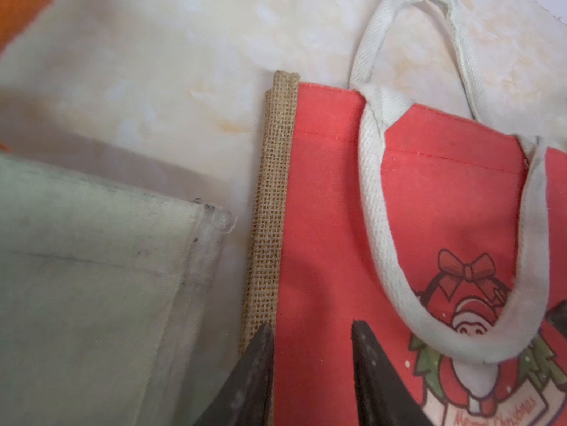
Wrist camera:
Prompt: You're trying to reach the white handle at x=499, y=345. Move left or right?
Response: Right.

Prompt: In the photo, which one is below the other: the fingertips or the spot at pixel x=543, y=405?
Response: In the photo, the spot at pixel x=543, y=405 is below the fingertips.

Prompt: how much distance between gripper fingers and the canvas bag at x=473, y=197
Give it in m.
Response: Looks like 0.14 m.

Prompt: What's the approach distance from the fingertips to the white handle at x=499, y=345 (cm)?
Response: 2 cm along the approach axis.

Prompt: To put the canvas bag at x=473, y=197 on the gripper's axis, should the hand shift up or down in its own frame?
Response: To aim directly at the canvas bag at x=473, y=197, the end effector must shift, in its own frame, up.

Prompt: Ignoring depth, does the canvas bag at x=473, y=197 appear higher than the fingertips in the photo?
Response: Yes.

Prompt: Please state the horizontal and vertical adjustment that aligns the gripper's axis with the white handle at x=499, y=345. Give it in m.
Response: Move the gripper 0.10 m to the right and 0.03 m down.

